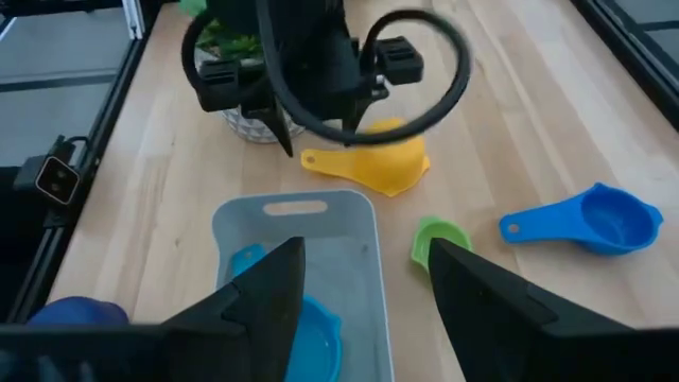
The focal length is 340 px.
### Suppose the picture is rotated 180 degrees. Which side of the gripper would the dark blue-purple measuring cup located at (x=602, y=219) then be on, right or left?
left

### Does the right side of the frame lie nearer to the dark blue-purple measuring cup than the left side does?
yes

